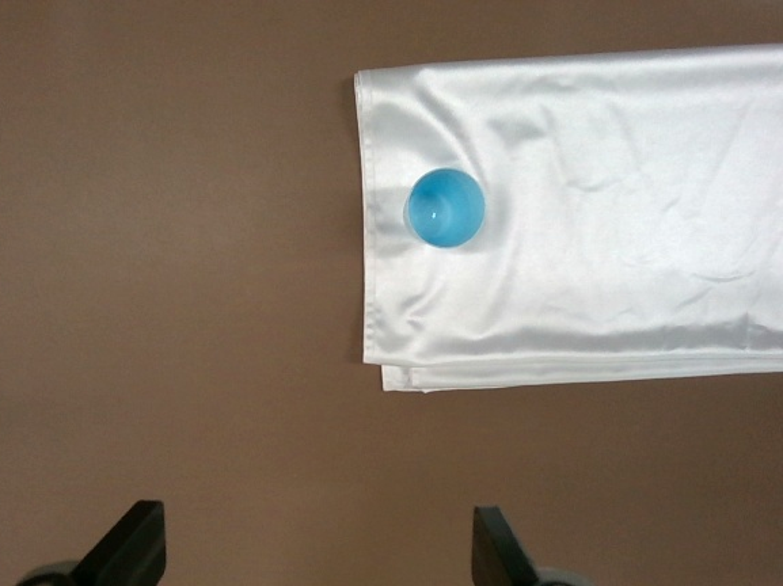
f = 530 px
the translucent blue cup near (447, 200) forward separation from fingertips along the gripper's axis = 0.34 meters
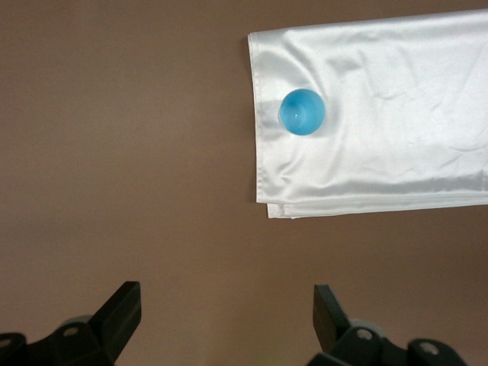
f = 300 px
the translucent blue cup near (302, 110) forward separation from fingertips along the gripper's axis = 0.32 meters
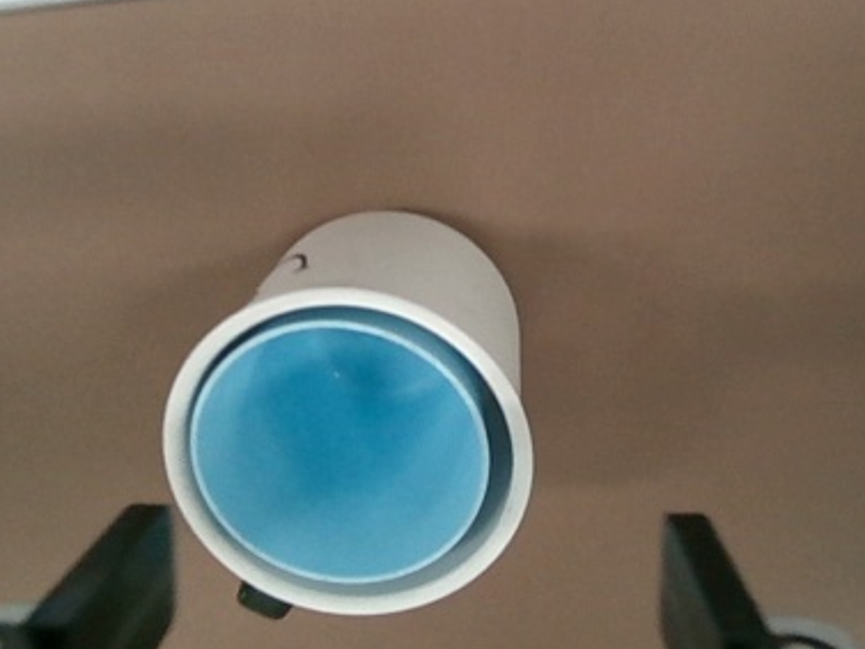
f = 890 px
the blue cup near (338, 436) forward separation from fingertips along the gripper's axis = 0.06 meters
